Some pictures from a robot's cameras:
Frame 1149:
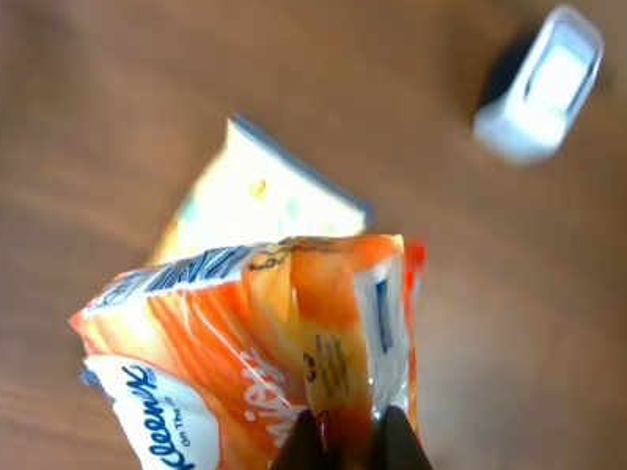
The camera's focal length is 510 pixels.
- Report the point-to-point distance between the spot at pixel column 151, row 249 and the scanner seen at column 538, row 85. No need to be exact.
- 16 inches
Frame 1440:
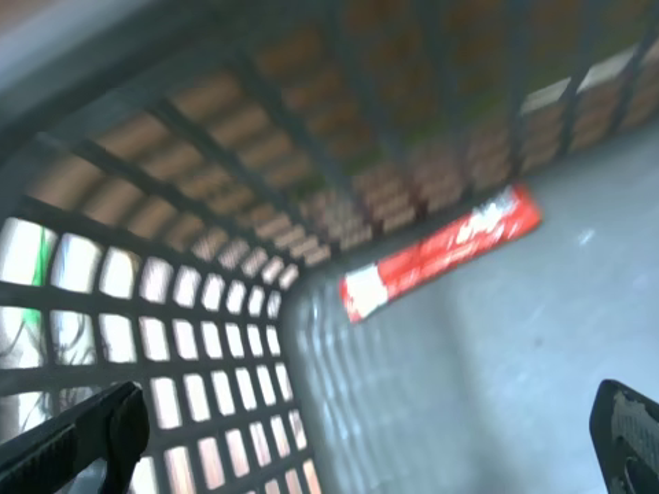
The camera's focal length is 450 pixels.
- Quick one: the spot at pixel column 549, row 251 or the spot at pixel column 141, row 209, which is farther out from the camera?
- the spot at pixel column 549, row 251
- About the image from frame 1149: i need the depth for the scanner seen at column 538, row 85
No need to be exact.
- 20 inches
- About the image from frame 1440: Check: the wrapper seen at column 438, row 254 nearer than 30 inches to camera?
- yes
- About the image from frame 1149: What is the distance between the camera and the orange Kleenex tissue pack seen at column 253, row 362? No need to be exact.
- 4 inches
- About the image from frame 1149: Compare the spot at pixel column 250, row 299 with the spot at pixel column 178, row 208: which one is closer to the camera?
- the spot at pixel column 250, row 299
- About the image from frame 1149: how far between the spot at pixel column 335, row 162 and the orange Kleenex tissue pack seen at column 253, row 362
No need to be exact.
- 16 inches
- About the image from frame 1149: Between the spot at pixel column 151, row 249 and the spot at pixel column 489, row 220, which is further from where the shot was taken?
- the spot at pixel column 489, row 220
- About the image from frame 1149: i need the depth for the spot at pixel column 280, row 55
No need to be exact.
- 18 inches
